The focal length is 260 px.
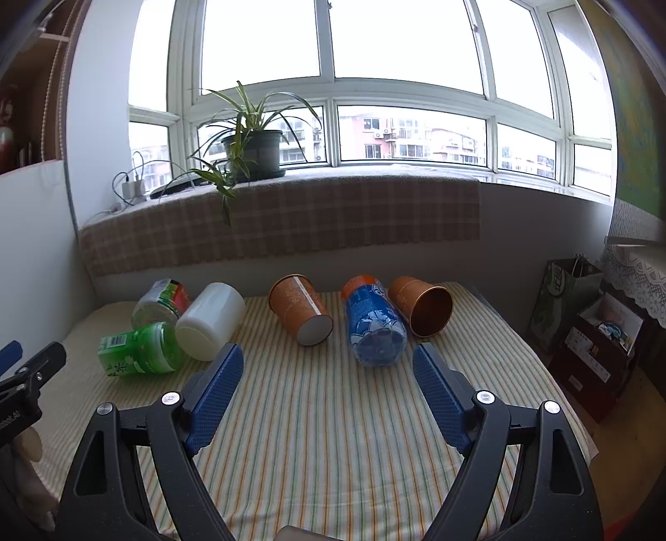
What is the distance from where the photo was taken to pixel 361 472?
0.171 metres

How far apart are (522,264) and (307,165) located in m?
0.981

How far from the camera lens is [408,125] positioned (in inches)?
42.27

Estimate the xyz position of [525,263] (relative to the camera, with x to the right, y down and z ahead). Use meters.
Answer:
(0.508, -0.035, 0.517)

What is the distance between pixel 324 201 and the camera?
43.5 centimetres

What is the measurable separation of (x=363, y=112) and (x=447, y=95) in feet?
1.550

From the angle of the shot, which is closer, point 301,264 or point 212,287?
point 212,287

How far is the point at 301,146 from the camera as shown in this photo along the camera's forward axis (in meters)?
1.094

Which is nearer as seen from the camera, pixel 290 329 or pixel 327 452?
pixel 327 452

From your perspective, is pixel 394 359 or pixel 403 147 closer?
pixel 394 359

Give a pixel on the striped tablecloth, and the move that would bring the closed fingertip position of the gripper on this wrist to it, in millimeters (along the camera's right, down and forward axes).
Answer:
[325, 436], offset (-4, 115, 80)

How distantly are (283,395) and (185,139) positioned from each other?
1.247m

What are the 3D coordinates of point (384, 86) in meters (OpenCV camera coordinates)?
(0.268, -0.904, 0.950)

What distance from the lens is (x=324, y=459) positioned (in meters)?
0.186

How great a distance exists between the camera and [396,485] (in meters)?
0.155

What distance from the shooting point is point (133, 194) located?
1.902 ft

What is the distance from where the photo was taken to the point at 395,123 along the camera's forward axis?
1068 mm

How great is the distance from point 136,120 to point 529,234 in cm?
132.7
